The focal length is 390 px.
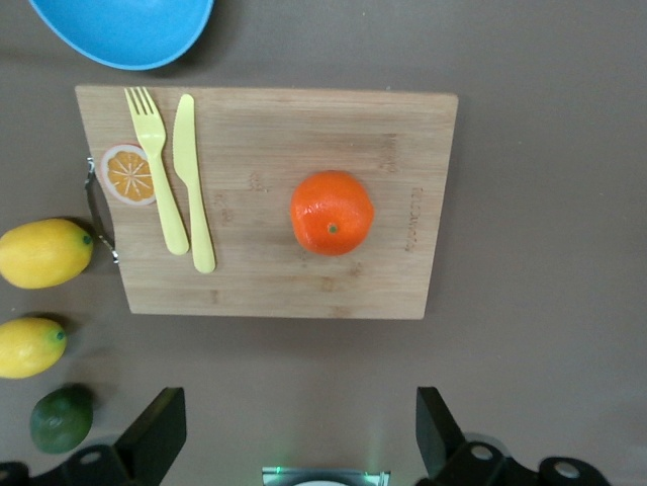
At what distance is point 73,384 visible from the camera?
50.6 cm

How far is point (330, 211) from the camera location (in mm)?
325

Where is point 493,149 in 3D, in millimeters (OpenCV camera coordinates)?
(158, -93, 370)

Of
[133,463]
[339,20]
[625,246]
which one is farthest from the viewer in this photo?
[625,246]

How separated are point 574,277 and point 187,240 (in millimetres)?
421

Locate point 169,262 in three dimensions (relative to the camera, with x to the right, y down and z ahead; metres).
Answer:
(-0.164, 0.016, 0.407)

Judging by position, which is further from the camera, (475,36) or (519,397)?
(519,397)

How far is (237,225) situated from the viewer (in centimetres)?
38.8

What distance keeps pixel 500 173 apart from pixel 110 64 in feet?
1.144

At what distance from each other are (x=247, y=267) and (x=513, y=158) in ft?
0.935

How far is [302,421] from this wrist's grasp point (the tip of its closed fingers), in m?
0.414

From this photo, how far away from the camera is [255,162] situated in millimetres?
359

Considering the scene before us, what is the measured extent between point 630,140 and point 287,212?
0.332 metres

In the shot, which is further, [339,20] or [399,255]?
[399,255]

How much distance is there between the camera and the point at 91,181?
0.380 meters

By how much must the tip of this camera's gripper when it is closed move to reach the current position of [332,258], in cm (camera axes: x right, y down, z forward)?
(1.6, -5.1, 24.0)

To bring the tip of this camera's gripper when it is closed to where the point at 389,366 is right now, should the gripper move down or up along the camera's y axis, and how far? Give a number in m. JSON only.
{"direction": "down", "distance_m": 0.087}

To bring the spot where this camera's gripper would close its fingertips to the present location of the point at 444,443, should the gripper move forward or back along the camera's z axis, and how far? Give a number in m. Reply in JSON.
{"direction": "back", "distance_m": 0.051}

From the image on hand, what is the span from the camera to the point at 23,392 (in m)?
0.512

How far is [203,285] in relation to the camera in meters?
0.420

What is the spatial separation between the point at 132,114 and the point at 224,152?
0.082 metres

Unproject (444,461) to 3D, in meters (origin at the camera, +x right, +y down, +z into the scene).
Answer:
(0.034, 0.062, 0.113)

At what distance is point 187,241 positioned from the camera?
0.392 meters

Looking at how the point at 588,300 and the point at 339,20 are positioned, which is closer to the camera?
the point at 339,20

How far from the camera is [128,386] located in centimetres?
50.8

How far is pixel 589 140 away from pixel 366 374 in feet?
1.160

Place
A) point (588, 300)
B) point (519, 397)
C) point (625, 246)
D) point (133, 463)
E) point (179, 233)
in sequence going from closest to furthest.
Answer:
point (133, 463), point (179, 233), point (625, 246), point (588, 300), point (519, 397)
